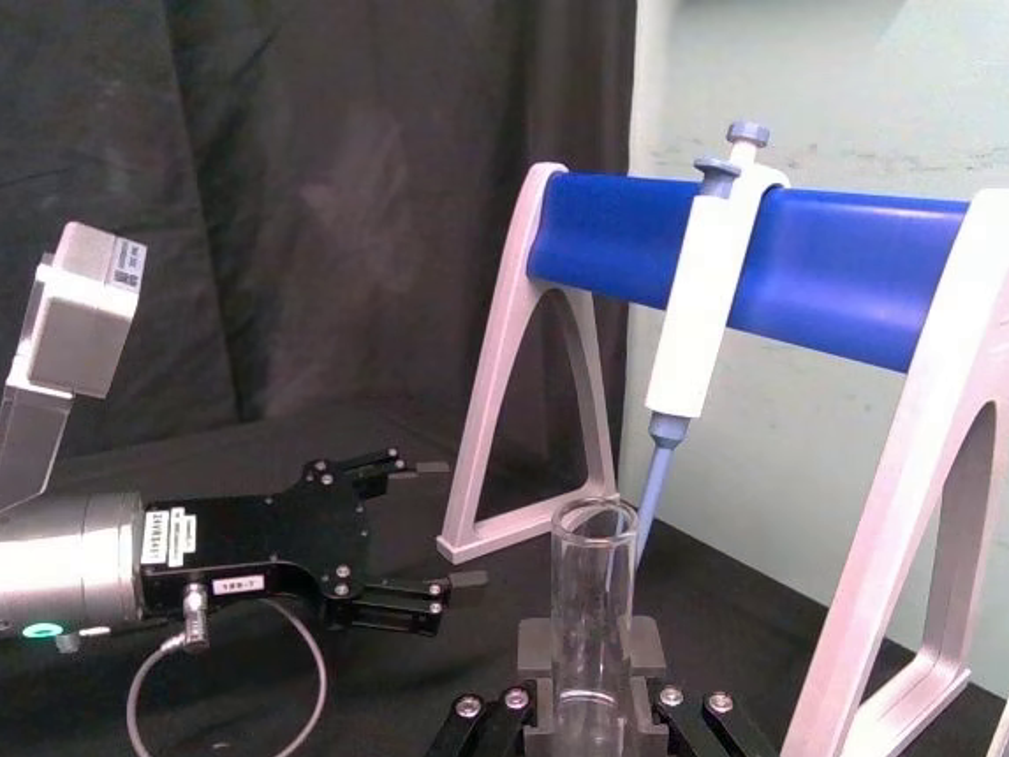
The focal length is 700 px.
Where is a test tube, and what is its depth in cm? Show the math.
Position in the image: (592, 529)
Opposite edges: (553, 639), (627, 639)
Size in pixels = 627 - 553 = 74 px
Real size ~ 1.5 cm
Distance = focal length * real size / size in pixels = 700 * 1.5 / 74 = 14.2 cm
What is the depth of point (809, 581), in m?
0.819
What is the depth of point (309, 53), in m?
0.641
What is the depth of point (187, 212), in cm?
62.0
